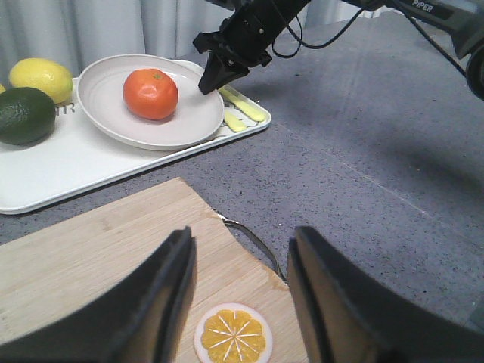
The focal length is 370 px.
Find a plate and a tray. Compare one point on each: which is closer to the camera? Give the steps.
Plate: pixel (197, 117), depth ≈ 54.5 cm
Tray: pixel (79, 159), depth ≈ 45.4 cm
Comparison: 45.4 < 54.5
Closer to the camera: tray
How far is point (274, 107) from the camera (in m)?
0.618
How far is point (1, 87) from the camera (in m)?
0.479
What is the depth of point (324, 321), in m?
0.085
